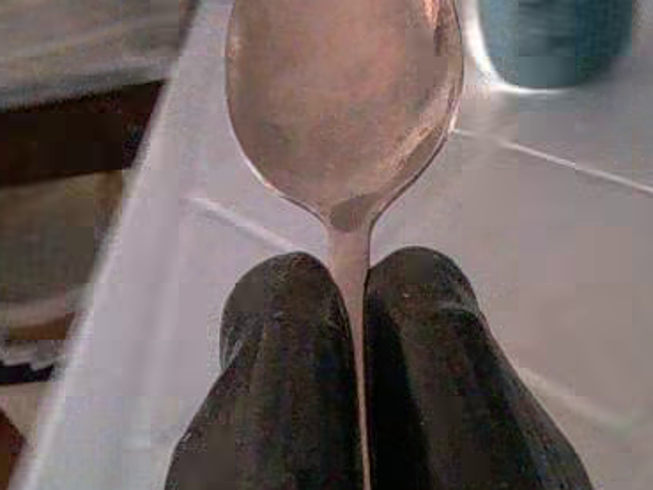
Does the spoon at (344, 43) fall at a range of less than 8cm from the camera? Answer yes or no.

no

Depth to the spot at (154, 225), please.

approximately 30.6cm

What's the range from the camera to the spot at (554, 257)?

approximately 25.0cm

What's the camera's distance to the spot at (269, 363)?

approximately 7.1cm

